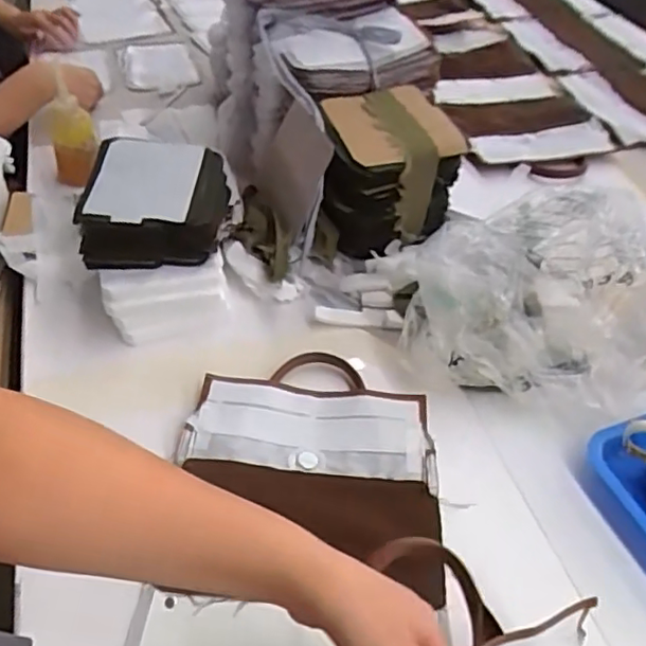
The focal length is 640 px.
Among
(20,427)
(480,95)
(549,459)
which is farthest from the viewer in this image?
(480,95)

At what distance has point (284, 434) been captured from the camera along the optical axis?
0.64 meters

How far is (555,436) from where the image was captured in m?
0.64

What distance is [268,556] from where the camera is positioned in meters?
0.34

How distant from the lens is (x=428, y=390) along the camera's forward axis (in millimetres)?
685

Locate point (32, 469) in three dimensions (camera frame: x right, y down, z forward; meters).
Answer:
(-0.146, 0.074, 0.316)

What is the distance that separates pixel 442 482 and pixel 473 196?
0.53 m

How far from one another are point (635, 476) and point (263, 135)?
2.181 feet

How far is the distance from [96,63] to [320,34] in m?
0.64

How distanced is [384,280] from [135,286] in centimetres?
29.4

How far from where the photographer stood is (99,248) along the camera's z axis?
2.275ft

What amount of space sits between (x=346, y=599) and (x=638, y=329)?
1.464 feet

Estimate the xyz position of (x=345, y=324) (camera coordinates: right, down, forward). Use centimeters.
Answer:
(2.7, 0.2, 75.7)

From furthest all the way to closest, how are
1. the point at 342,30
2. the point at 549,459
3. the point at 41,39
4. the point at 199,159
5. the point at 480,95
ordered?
the point at 41,39, the point at 480,95, the point at 342,30, the point at 199,159, the point at 549,459

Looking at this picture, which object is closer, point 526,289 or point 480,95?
point 526,289

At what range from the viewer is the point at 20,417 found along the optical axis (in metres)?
0.32

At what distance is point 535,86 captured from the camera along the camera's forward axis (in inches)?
46.13

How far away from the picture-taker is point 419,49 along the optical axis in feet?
2.60

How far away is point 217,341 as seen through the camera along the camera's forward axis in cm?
73.9

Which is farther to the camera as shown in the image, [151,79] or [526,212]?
[151,79]

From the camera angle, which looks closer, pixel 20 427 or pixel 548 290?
pixel 20 427

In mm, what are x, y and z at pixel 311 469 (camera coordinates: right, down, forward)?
(-11, 142, 615)

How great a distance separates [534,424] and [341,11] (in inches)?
23.10
